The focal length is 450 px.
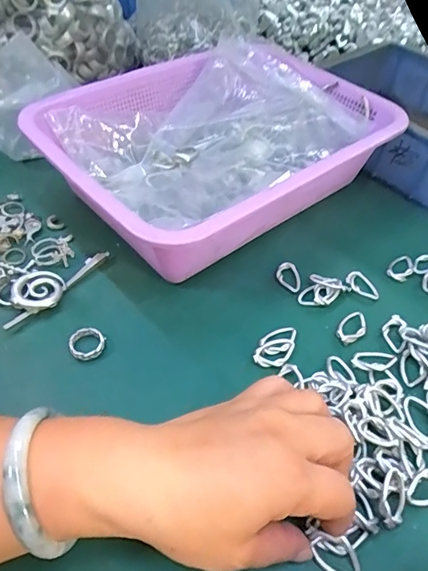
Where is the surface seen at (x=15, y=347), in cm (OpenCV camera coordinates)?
(-14.2, 4.4, 32.3)

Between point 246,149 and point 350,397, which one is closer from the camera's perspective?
point 350,397

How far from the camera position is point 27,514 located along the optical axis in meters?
0.195

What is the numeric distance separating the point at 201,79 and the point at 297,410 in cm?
36.9

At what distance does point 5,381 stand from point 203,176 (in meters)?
0.228

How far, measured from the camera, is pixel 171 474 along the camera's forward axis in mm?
201

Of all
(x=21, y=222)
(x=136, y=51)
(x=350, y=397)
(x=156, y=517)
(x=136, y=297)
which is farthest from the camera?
(x=136, y=51)

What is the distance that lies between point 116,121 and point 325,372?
0.304 metres

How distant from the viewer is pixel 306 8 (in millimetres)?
755

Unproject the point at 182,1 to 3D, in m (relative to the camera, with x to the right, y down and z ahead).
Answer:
(-0.038, -0.347, 0.552)

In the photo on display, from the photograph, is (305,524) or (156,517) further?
(305,524)

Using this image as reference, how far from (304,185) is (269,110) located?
0.126m

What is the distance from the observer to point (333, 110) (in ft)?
1.392

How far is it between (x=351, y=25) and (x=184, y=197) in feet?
1.473

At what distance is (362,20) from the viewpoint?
66.2 cm

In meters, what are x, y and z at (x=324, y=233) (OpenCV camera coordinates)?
(0.103, -0.048, 0.422)

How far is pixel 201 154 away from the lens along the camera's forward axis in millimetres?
431

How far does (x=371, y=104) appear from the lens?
0.439 m

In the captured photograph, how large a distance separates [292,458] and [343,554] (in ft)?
0.289

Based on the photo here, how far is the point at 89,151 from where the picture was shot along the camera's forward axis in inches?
16.10

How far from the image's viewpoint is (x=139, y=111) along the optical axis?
0.453m

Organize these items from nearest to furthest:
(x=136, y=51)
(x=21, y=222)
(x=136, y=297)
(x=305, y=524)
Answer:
(x=305, y=524)
(x=136, y=297)
(x=21, y=222)
(x=136, y=51)

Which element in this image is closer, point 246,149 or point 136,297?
point 136,297
